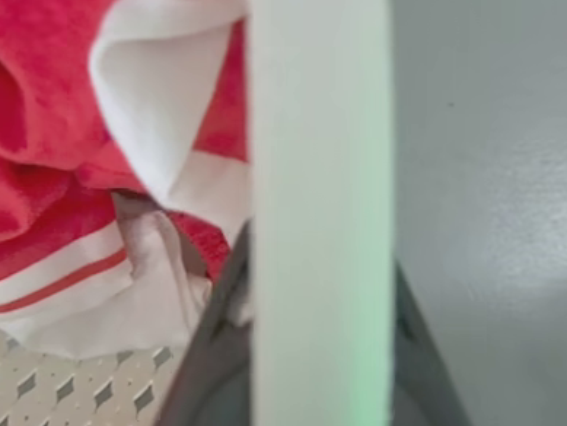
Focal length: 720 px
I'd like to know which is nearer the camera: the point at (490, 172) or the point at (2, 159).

Pretty sure it's the point at (2, 159).

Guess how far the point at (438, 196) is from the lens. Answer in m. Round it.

0.24 m or so.

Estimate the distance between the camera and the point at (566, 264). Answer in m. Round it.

Close to 0.24 m.

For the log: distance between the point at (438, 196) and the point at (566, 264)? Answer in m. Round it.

Around 0.05 m, point to point.

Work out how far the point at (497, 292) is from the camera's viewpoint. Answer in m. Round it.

That's 0.25 m.

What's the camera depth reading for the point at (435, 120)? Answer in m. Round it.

Close to 0.23 m.

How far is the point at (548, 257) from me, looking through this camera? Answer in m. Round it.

Depth: 0.24 m.

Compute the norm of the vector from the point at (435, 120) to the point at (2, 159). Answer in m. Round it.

The distance is about 0.13 m.

